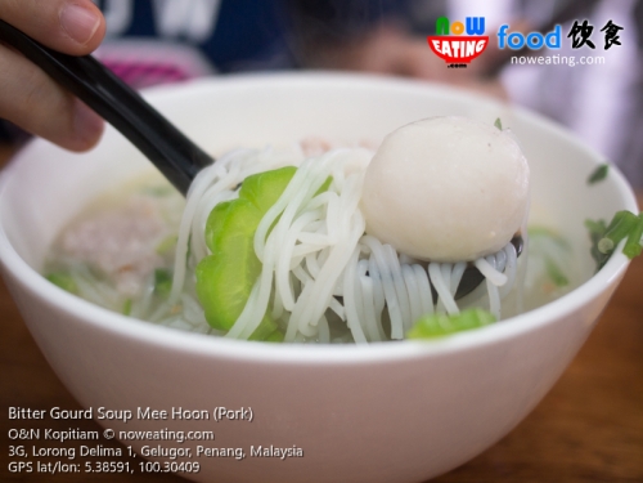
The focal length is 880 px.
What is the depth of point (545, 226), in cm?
28.1
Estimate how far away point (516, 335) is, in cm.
17.3
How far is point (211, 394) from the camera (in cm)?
17.2
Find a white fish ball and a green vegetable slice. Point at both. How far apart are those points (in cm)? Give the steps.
White fish ball: at (446, 189), depth ≈ 19.5 cm
Green vegetable slice: at (238, 253), depth ≈ 20.8 cm
Difference across the image ≈ 5.0 cm
Depth difference = 20.8 - 19.5 = 1.3 cm
Straight-line distance = √(difference across the image² + depth difference²) = √(5.0² + 1.3²) = 5.2 cm
